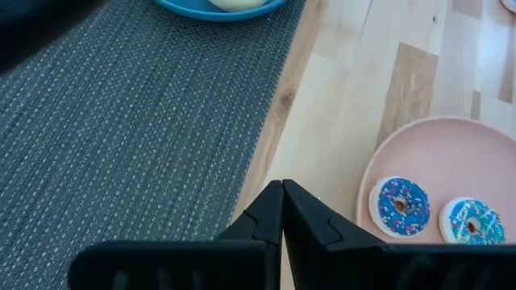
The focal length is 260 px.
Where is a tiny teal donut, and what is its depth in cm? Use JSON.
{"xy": [470, 222], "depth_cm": 21.5}
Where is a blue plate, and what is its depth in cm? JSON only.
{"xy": [201, 12], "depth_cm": 22.8}
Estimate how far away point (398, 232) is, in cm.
20.3
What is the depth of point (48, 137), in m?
0.216
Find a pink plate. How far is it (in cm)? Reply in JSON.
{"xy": [447, 152], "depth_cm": 24.3}
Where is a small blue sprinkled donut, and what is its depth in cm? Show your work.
Location: (398, 198)
Edge pixels: (369, 207), (429, 207)
Span in the image = 429 - 369 = 60 px
Real span: about 4.9 cm
Depth = focal length * real span / span in the image = 260 * 4.9 / 60 = 21.2 cm
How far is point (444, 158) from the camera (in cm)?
24.2
